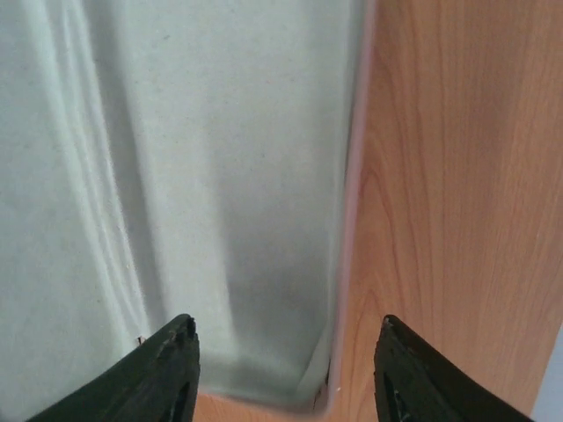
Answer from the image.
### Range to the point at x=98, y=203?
around 11.3 centimetres

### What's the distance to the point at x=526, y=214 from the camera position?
around 20.9 centimetres

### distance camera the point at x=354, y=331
around 18.9 centimetres

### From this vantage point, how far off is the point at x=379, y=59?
around 13.2 centimetres

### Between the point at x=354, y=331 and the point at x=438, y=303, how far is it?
around 6.1 centimetres

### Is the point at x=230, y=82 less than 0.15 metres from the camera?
yes

